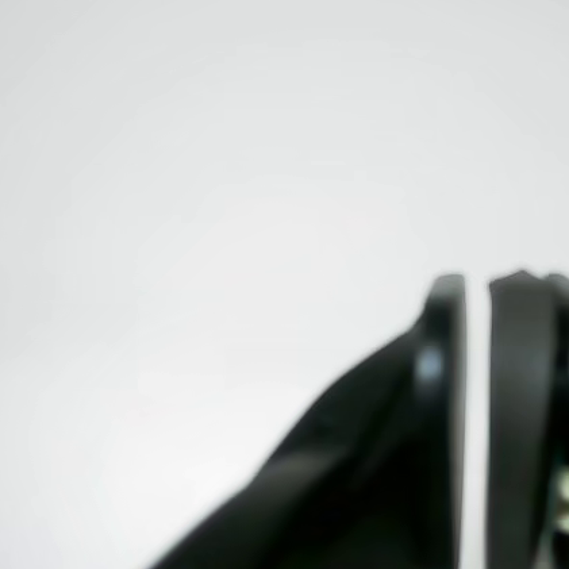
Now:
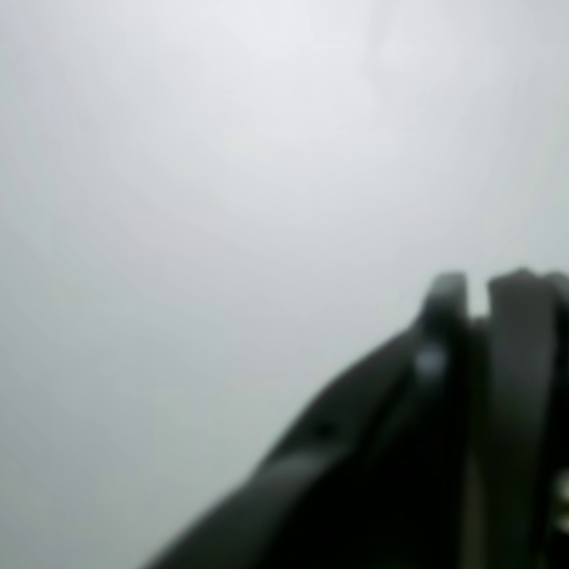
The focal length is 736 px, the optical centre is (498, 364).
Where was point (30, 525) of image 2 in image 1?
out of view
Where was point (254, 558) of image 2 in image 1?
on the gripper
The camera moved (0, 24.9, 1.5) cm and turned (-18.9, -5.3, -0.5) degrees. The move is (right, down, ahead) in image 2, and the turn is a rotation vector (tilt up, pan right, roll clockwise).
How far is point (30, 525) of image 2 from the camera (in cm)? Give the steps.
In image 1: out of view, so can't triangulate
Depth by eye ~ 12.7 cm
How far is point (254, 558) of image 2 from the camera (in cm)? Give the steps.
In image 1: it moves with the camera, so can't triangulate
Depth by eye ~ 6.3 cm
